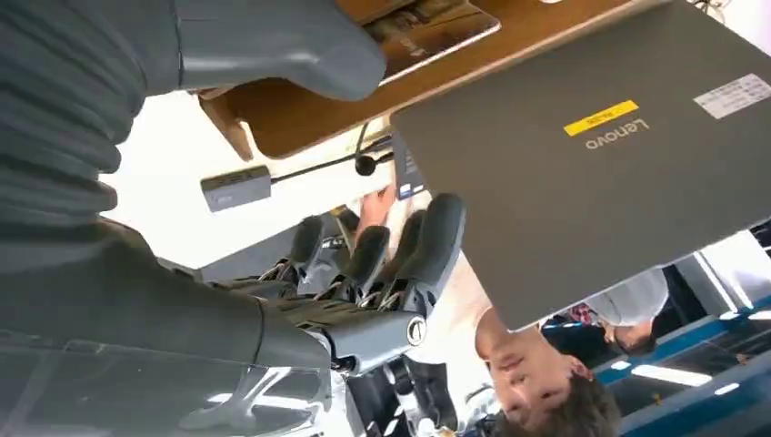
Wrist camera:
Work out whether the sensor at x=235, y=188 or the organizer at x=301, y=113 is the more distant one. The sensor
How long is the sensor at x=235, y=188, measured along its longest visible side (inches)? 2.8 in
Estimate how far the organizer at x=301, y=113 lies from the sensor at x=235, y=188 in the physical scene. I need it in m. 0.282 m
